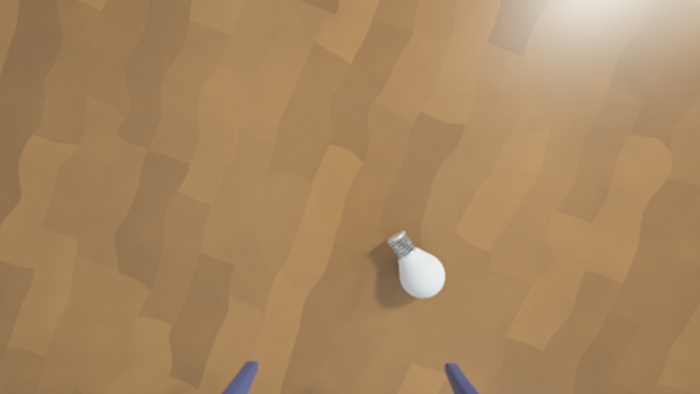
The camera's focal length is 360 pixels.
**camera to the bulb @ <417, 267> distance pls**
196 mm

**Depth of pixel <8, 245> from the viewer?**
224 mm

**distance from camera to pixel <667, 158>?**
211 mm

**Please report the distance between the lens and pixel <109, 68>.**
216 mm

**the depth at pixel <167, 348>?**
225 mm

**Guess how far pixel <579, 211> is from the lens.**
214 mm

